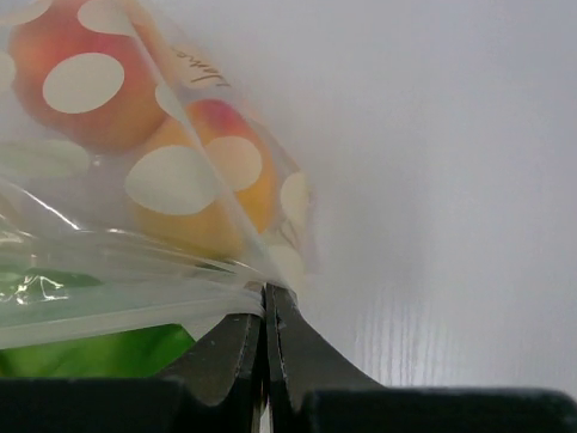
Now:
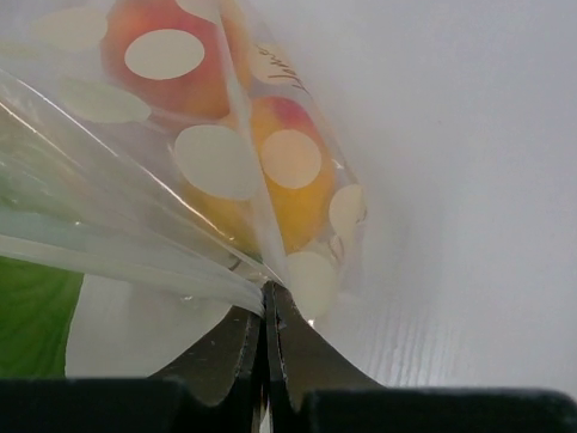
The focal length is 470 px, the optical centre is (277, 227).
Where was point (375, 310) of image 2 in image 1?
[345, 289]
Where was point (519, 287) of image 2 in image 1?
[480, 248]
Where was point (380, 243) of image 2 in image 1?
[342, 224]
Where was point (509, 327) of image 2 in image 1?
[475, 288]
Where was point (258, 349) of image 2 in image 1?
on the gripper
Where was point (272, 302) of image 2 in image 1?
on the gripper
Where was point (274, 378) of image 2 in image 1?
on the gripper
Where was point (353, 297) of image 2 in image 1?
[321, 280]
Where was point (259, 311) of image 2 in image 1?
on the gripper
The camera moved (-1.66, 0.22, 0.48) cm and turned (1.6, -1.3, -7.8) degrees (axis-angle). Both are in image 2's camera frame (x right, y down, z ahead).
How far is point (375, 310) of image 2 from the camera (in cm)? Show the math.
In image 1: (345, 289)
Lens distortion: small
Without the rotation = (345, 289) rotated by (-1.6, 1.3, 7.8) degrees = (346, 312)
Disparity in x = 346 − 375 = -29 px
Pixels from centre = 346 − 277 = 69 px
Depth = (focal length × move right − pixels from centre × move ahead) / disparity = (470 × (-1.66) − 69 × 0.48) / (-29) = (-780.2 − 33.12) / (-29) = -813.32 / (-29) = 28.0 cm
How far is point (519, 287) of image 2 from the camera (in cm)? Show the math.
In image 1: (480, 248)
Lens distortion: small
Without the rotation = (480, 248) rotated by (-1.6, 1.3, 7.8) degrees = (488, 290)
Disparity in x = 488 − 519 = -31 px
Pixels from centre = 488 − 277 = 211 px
Depth = (focal length × move right − pixels from centre × move ahead) / disparity = (470 × (-1.66) − 211 × 0.48) / (-31) = (-780.2 − 101.28) / (-31) = -881.48 / (-31) = 28.4 cm
